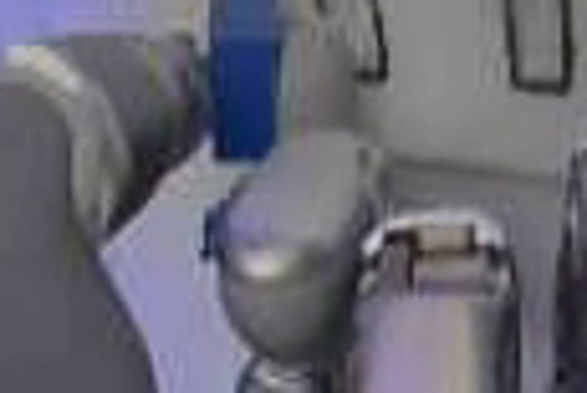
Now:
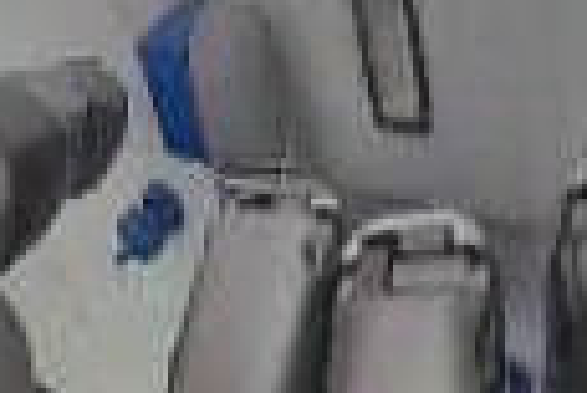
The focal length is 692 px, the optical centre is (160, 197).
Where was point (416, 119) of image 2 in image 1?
[556, 77]
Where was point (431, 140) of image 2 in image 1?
[569, 100]
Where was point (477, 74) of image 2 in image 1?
out of view
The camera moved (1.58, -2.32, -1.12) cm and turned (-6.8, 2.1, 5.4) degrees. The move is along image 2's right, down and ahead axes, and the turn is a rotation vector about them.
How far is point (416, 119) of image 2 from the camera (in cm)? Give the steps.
In image 1: (556, 77)
Lens distortion: too large to triangulate
Depth ≈ 11.5 cm
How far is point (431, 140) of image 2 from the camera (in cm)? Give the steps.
In image 1: (569, 100)
Lens distortion: too large to triangulate
Depth ≈ 11.5 cm
